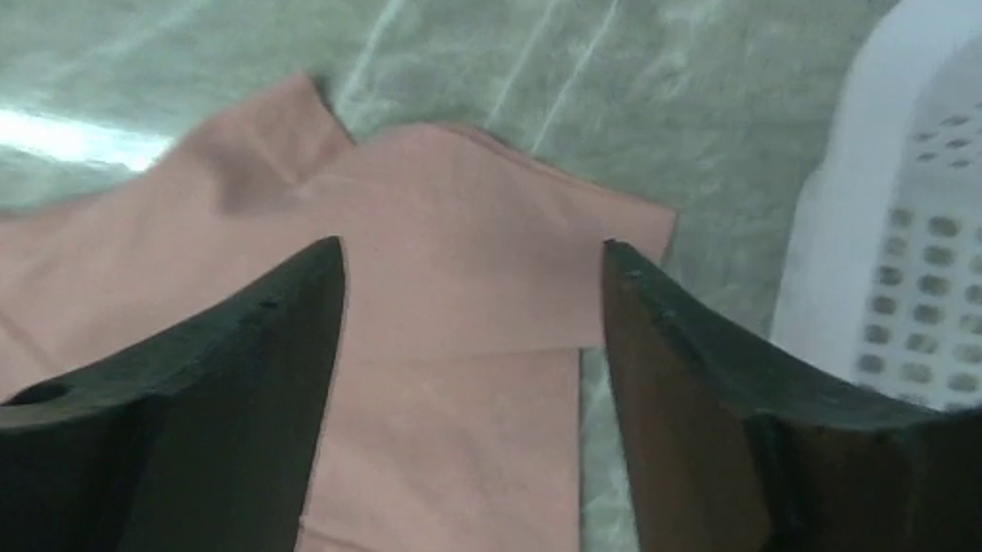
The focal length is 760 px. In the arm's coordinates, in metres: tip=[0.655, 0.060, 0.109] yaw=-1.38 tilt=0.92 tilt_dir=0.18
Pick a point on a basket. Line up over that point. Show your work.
Basket: pixel (938, 284)
Going straight down, the gripper lands at: (477, 236)
Gap right in the picture ≈ 0.147 m
Gap up in the picture ≈ -0.015 m
Picture right, in the arm's axes = (cos(yaw), sin(yaw)) = (cos(-1.38), sin(-1.38)) = (0.190, -0.982)
Picture up, in the arm's axes = (-sin(yaw), cos(yaw)) = (0.982, 0.190)
Move = gap right × picture right + gap up × picture up = 0.147 × (0.190, -0.982) + (-0.015) × (0.982, 0.190) = (0.013, -0.147) m
Goal = tip + move = (0.655, 0.060) + (0.013, -0.147) = (0.668, -0.087) m
Length of the move = √(0.013² + (-0.147)²) = 0.148 m
Already lined up (within 0.02 m)? 0.148 ≥ 0.02, so no
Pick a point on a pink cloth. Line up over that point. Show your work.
Pink cloth: pixel (440, 520)
Going straight down, the gripper lands at: (477, 236)
Gap right in the picture ≈ -0.012 m
Gap up in the picture ≈ -0.091 m
Picture right, in the arm's axes = (cos(yaw), sin(yaw)) = (cos(-1.38), sin(-1.38)) = (0.190, -0.982)
Picture up, in the arm's axes = (-sin(yaw), cos(yaw)) = (0.982, 0.190)
Move = gap right × picture right + gap up × picture up = -0.012 × (0.190, -0.982) + (-0.091) × (0.982, 0.190) = (-0.092, -0.006) m
Goal = tip + move = (0.655, 0.060) + (-0.092, -0.006) = (0.563, 0.054) m
Length of the move = √((-0.092)² + (-0.006)²) = 0.092 m
Already lined up (within 0.02 m)? 0.092 ≥ 0.02, so no
